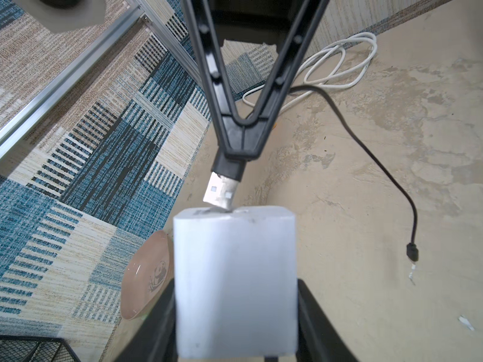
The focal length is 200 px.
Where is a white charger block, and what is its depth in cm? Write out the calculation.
Pixel: (235, 258)
Opposite edges: (174, 283), (296, 280)
Size in the image = √((296 − 174)² + (283 − 280)²) = 122 px
Real size ≈ 4.4 cm
Distance = focal length × real size ÷ size in the image = 200 × 4.4 ÷ 122 = 7.2 cm
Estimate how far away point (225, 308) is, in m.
0.072
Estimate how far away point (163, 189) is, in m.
0.641
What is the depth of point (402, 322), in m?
0.207
